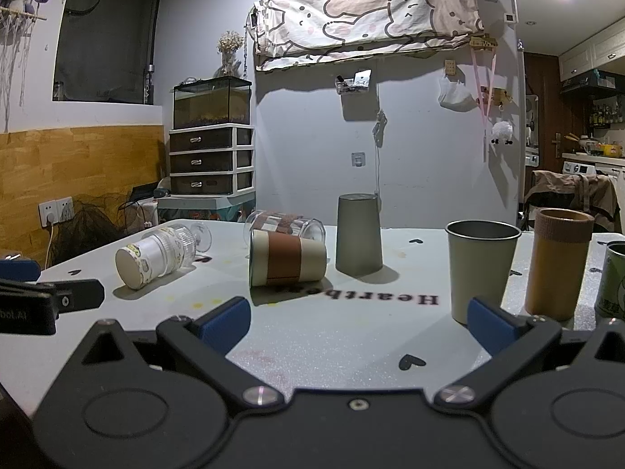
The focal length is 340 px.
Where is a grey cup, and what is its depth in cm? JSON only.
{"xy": [358, 256], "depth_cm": 49.3}
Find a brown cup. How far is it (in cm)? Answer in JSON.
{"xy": [563, 233], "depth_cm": 30.8}
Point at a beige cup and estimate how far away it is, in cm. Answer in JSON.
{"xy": [481, 245], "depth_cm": 30.7}
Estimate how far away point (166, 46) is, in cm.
137.3
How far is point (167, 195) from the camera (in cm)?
126.4
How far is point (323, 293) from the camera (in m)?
0.426
